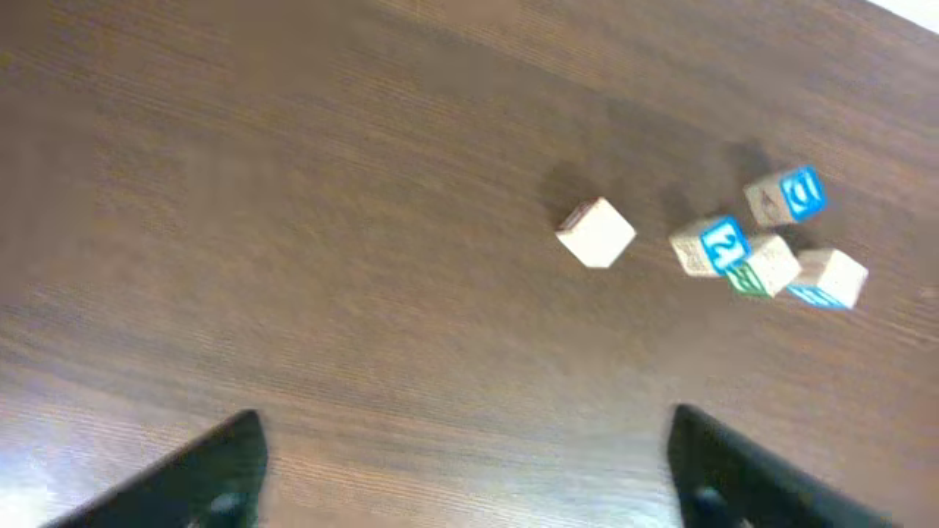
The block at 787,197 sideways from the fingers: how far? -> 0.213 m to the right
How deep is the block at 787,197 relative to the fingertips, in the gripper's pointing direction? -> 0.236 m
